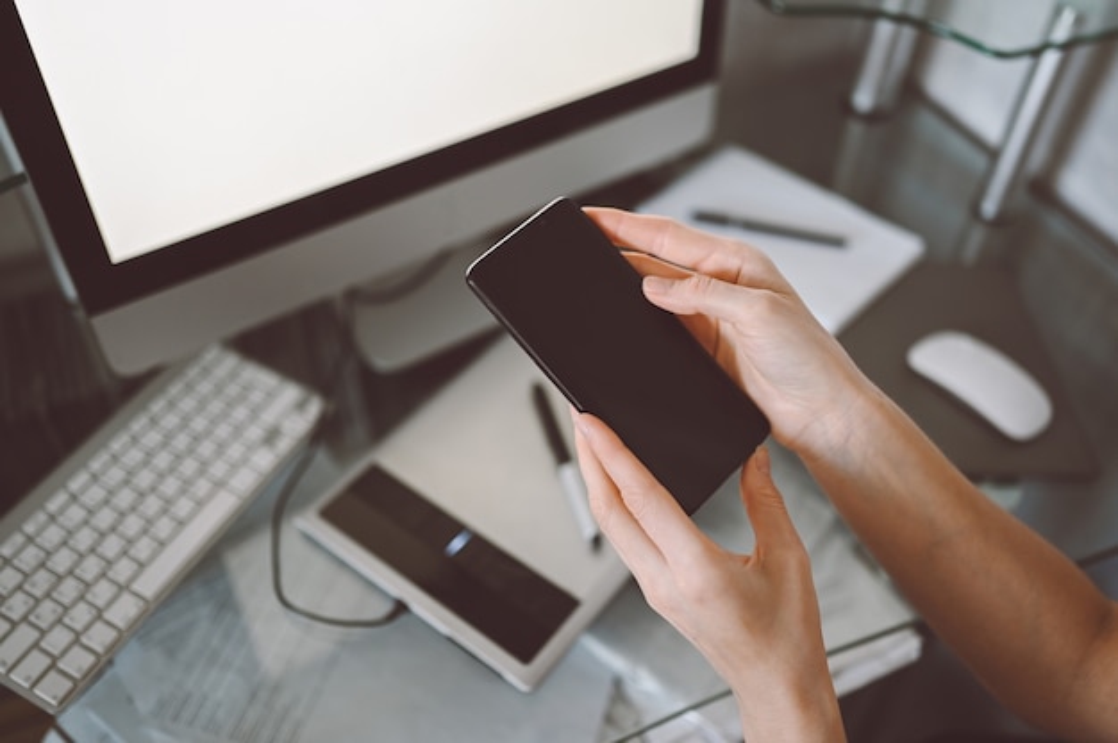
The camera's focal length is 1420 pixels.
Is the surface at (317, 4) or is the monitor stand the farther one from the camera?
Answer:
Ranking the surface at (317, 4) and the monitor stand by depth, the farther comes out as the monitor stand.
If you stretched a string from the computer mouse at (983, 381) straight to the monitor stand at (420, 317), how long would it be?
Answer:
Between the computer mouse at (983, 381) and the monitor stand at (420, 317), the distance is 39.1cm.
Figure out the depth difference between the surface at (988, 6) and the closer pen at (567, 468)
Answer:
Relative to the pen at (567, 468), the surface at (988, 6) is further back by 15.0cm.
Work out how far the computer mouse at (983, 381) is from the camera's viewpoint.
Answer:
From the viewpoint of this photo, the computer mouse at (983, 381) is 94.3cm away.
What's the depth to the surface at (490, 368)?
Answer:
In camera coordinates, the surface at (490, 368) has a depth of 96.6cm.
